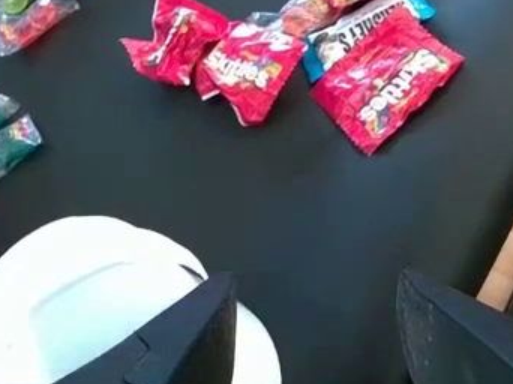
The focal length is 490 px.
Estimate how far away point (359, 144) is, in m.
0.311
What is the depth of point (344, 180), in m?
0.314
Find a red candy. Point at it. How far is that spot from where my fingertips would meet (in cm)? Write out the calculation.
Where the fingertips would meet: at (324, 289), depth ≈ 10.9 cm
Red candy: at (383, 80), depth ≈ 31.2 cm
Ahead = object depth − fingertip depth = 31.2 − 10.9 = 20.3 cm
Right of the fingertips ≈ 5.7 cm
Down from the fingertips ≈ -10.0 cm
Total distance = √(ahead² + right² + down²) = √(20.3² + 5.7² + (-10.0)²) = 23.3 cm
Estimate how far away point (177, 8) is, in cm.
36.5
